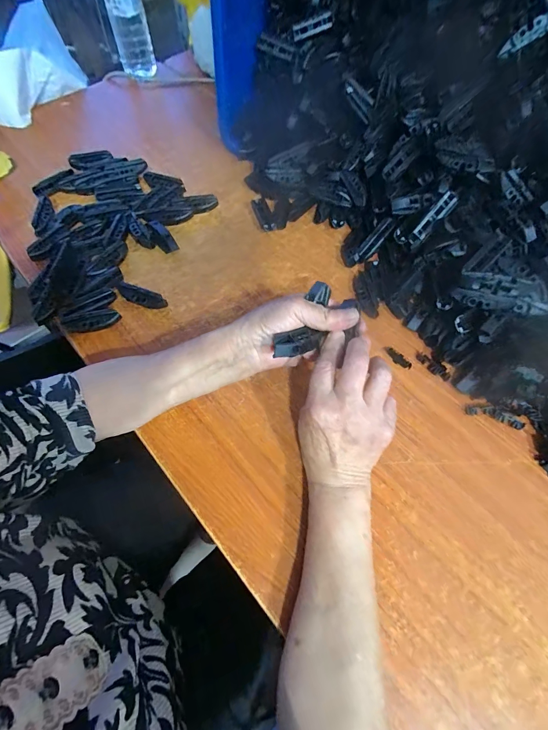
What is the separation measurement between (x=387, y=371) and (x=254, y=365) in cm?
12.9

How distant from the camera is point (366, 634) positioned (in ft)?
0.826

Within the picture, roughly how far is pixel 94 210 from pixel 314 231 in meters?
0.341

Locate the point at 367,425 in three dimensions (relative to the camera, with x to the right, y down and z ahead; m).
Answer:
(0.080, 0.054, 0.295)

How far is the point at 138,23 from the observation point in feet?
2.157

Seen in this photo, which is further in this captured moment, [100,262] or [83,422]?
[100,262]

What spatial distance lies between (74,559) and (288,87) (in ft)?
2.421

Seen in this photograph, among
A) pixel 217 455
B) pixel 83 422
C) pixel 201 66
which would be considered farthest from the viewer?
pixel 201 66

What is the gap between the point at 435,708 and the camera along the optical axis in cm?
27.7

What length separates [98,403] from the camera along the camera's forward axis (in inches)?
12.82

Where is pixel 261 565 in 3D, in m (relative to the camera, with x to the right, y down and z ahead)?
(-0.013, 0.193, 0.316)

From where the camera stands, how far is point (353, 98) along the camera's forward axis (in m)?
0.535

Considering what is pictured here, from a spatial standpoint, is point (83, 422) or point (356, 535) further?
point (83, 422)

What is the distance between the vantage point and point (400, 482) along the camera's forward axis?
0.359 meters

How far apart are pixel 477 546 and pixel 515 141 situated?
1.553 ft

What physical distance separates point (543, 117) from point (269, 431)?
1.648ft

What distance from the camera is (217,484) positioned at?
34.9cm

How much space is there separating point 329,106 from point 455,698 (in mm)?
733

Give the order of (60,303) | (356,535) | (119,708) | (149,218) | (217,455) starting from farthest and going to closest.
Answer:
(149,218) → (60,303) → (217,455) → (356,535) → (119,708)

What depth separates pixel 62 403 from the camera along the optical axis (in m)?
0.314

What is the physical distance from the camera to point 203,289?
0.468 m

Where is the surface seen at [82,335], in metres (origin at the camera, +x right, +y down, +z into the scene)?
(-0.250, -0.037, 0.423)

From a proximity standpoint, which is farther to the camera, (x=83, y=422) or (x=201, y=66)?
(x=201, y=66)
